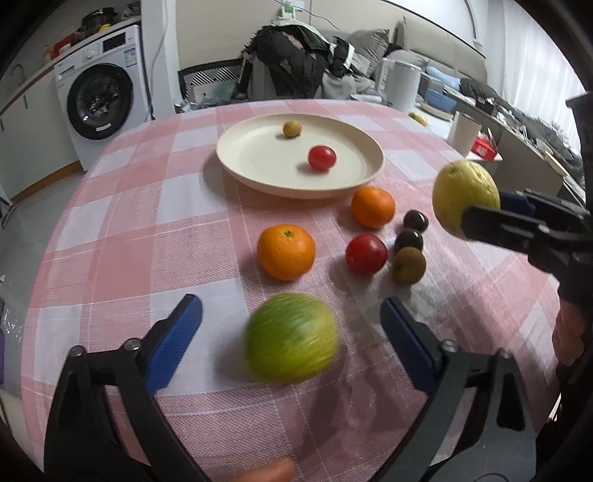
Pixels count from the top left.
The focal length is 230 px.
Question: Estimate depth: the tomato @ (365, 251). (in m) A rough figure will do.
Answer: 0.15 m

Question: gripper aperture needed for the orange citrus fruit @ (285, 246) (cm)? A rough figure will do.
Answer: 4 cm

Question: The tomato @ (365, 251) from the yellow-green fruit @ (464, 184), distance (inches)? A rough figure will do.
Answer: 3 in

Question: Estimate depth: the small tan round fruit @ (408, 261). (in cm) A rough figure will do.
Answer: 15 cm

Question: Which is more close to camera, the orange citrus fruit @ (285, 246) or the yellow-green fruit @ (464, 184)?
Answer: the yellow-green fruit

